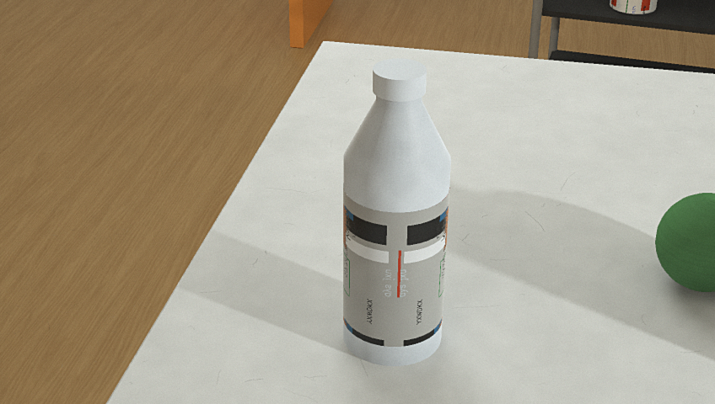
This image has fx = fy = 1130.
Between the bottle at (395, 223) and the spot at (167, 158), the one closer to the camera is the bottle at (395, 223).
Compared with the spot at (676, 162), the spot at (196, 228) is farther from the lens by 5 feet.
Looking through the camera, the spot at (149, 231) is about 8 feet away.
